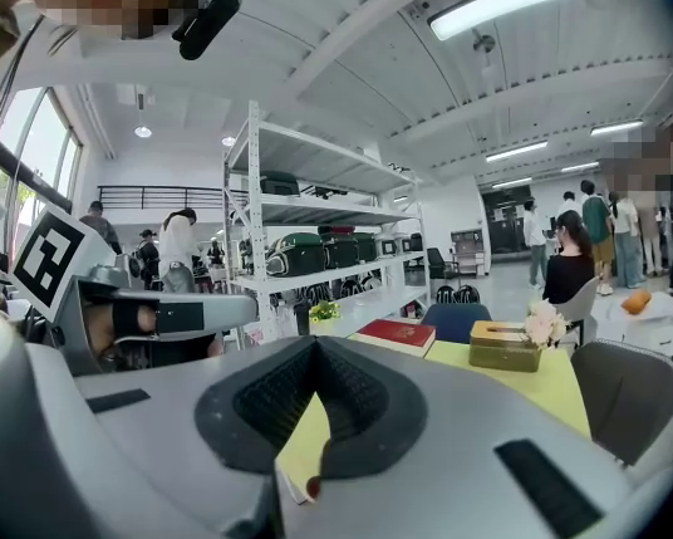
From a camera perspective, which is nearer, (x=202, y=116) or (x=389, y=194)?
(x=389, y=194)

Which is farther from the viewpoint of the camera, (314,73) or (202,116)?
(202,116)

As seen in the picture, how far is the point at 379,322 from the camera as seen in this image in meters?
0.84

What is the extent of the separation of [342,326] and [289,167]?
1254 millimetres

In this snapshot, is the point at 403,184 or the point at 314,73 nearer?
the point at 314,73

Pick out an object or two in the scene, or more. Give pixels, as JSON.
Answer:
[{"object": "apple", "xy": [314, 483]}]

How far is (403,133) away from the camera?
2509 millimetres

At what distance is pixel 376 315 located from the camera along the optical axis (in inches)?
55.84

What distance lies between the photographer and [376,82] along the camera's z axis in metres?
1.47

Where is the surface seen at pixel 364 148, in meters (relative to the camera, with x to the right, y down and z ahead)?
(0.464, -1.803, 2.521)

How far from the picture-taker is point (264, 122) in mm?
772

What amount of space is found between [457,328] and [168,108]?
5894 mm

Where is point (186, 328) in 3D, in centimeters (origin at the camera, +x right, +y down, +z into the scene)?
(-9.9, 4.3, 10.3)

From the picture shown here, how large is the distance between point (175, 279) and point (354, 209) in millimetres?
1636

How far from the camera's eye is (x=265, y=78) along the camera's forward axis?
1.19 m

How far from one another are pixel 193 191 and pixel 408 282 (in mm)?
7590

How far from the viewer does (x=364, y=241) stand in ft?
4.94

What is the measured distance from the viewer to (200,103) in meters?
2.49
